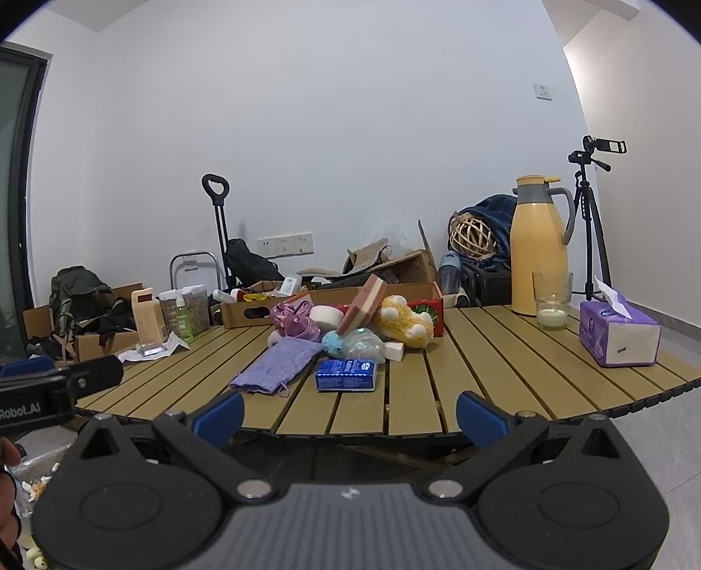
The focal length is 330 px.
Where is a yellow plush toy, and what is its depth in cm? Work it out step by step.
Pixel: (401, 327)
Opposite edges: (378, 306), (431, 341)
Size in the image = sqrt((431 - 378)^2 + (341 - 306)^2) = 64 px
Real size: about 10.1 cm
Depth = focal length * real size / size in the image = 330 * 10.1 / 64 = 52.1 cm
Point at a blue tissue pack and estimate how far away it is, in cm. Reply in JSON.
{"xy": [347, 374], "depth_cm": 40.4}
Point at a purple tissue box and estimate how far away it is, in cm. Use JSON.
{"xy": [618, 336], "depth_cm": 32.6}
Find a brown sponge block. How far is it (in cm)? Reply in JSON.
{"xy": [366, 303], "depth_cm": 47.9}
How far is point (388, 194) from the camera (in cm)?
128.3
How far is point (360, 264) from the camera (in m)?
0.99
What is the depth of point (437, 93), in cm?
115.4
